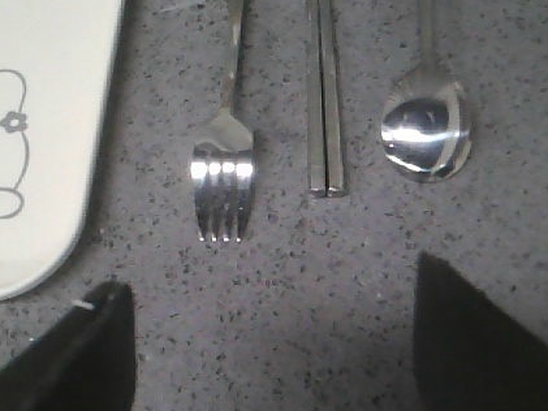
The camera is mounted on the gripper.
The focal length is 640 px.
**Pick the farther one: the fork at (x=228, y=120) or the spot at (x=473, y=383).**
the fork at (x=228, y=120)

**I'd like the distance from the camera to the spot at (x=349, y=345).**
234 millimetres

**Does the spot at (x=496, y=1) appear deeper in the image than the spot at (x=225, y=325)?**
yes

